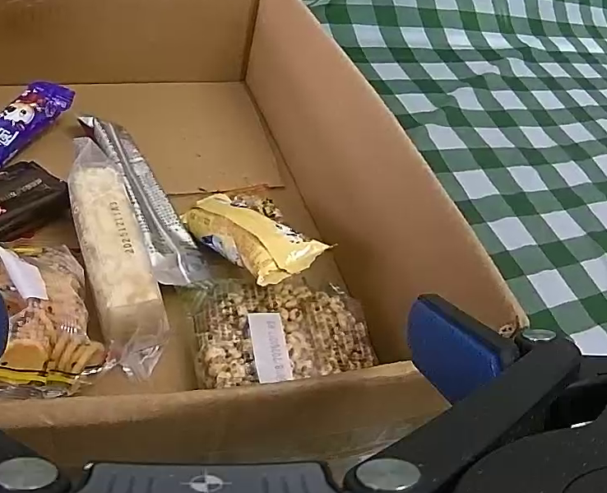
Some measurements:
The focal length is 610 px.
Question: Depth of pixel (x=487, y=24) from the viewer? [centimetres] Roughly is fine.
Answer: Roughly 72 cm.

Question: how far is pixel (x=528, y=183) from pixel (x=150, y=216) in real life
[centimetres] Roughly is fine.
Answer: It comes to 35 cm.

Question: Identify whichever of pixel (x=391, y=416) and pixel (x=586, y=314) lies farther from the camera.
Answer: Pixel (x=586, y=314) is the farther one.

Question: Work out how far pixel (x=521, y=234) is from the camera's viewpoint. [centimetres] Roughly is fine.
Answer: It's about 47 cm away.

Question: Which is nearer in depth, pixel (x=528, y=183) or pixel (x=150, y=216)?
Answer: Pretty sure it's pixel (x=150, y=216).

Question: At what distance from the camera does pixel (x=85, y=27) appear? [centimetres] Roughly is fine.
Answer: I'd say 41 cm.

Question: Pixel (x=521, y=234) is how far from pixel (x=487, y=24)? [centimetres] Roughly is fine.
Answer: My estimate is 37 cm.

